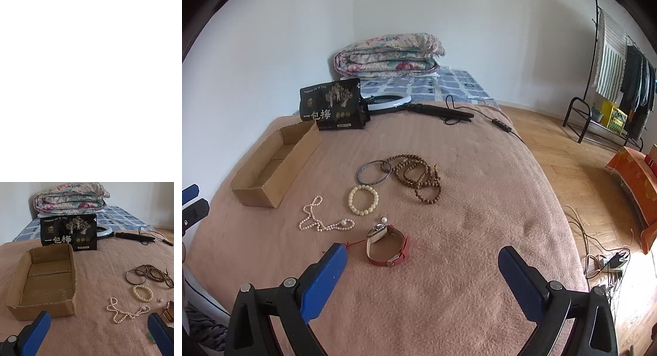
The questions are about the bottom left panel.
Question: What distance separates the small loose pearl at [159, 300] from the pink blanket at [97, 353]?
A: 3.1 inches
B: 5.2 inches
C: 8.7 inches
D: 14.6 inches
Answer: C: 8.7 inches

Question: Estimate the distance between the camera and the black snack bag at [68, 232].
A: 168.7 inches
B: 40.3 inches
C: 82.5 inches
D: 19.7 inches
Answer: D: 19.7 inches

Question: Figure out whether the empty cardboard box at [48, 283] or the folded quilt at [70, 197] is nearer the camera.
A: the empty cardboard box
B: the folded quilt
Answer: A: the empty cardboard box

Question: Give an estimate of the distance between the surface at [14, 258] and the empty cardboard box at [48, 283].
A: 10.9 inches
B: 17.8 inches
Answer: A: 10.9 inches

Question: Work out how far the pink blanket at [97, 353] is from the camera's viewpoint.
A: 1.0 inches
B: 2.1 inches
C: 4.1 inches
D: 8.3 inches
Answer: D: 8.3 inches

Question: I need to know which is nearer the camera, the small loose pearl at [159, 300] or the surface at [134, 252].
A: the surface at [134, 252]
B: the small loose pearl at [159, 300]
Answer: B: the small loose pearl at [159, 300]

Question: How far off is the surface at [14, 258] from whoever took this picture?
A: 136.4 inches
B: 72.1 inches
C: 20.1 inches
D: 38.1 inches
Answer: C: 20.1 inches

